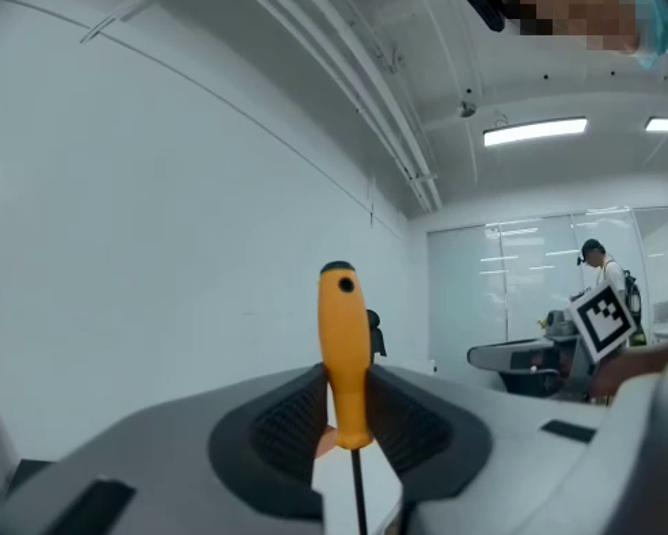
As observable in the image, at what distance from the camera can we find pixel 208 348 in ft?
2.565

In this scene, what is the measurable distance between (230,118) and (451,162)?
339.0 centimetres

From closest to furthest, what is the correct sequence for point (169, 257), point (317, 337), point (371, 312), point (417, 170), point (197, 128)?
point (169, 257) < point (197, 128) < point (317, 337) < point (371, 312) < point (417, 170)

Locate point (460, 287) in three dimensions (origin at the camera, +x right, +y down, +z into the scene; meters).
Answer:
(1.796, 0.284, 2.590)

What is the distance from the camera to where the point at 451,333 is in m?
2.531

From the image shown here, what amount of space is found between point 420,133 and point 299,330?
2.618 metres

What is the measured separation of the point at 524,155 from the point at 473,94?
1.426 metres

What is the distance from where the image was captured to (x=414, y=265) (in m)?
3.029

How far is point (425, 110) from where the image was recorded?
215.8 cm

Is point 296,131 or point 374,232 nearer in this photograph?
point 296,131

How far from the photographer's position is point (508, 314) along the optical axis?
7.023ft

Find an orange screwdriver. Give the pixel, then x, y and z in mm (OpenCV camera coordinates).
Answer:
(346, 355), at (7, 48, 106)

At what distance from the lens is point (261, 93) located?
42.35 inches

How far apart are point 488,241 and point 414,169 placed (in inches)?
59.60

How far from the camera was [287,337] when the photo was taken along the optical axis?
1.127 metres

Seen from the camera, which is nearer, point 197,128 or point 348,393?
point 348,393

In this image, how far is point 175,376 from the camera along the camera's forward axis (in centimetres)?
65.2

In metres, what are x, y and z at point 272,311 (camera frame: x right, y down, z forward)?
(-0.333, 0.238, 1.072)
